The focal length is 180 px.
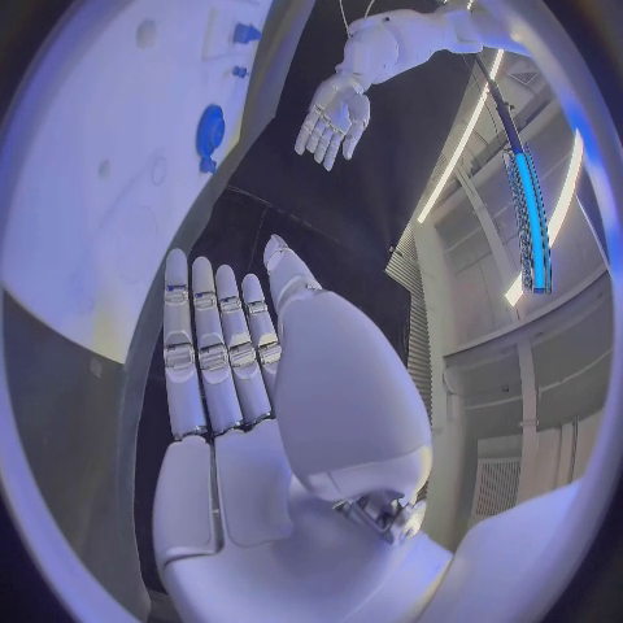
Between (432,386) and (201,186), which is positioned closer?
(201,186)

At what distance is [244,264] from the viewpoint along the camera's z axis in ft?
2.46

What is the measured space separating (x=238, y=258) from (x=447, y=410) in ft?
6.58

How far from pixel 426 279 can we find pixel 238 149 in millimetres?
1918

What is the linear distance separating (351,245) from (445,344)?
4.563 feet

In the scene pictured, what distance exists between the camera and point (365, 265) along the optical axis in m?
1.08

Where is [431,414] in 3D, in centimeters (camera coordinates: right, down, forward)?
(106.7, 70.7, 115.8)

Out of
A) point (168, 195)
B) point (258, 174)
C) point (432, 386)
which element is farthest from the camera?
point (432, 386)

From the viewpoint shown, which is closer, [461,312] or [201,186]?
[201,186]

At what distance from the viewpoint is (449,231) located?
6.447 feet

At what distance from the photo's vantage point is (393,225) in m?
1.01

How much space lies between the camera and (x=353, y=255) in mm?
1050

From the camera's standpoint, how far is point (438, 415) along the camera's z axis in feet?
3.93

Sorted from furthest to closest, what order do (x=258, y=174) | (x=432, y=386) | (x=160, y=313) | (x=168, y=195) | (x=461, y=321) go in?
1. (x=461, y=321)
2. (x=432, y=386)
3. (x=258, y=174)
4. (x=160, y=313)
5. (x=168, y=195)

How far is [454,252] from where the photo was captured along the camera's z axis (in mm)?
1903

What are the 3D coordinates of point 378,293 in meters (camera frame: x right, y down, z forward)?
(0.468, -0.086, 1.067)

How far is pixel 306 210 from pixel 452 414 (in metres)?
1.98

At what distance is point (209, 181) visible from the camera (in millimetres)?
253

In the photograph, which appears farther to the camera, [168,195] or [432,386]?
[432,386]

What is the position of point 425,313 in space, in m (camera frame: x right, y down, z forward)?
(1.121, 0.021, 1.420)

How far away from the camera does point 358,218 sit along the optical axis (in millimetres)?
963

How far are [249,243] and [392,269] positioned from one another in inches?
43.73

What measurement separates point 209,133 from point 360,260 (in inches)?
40.14
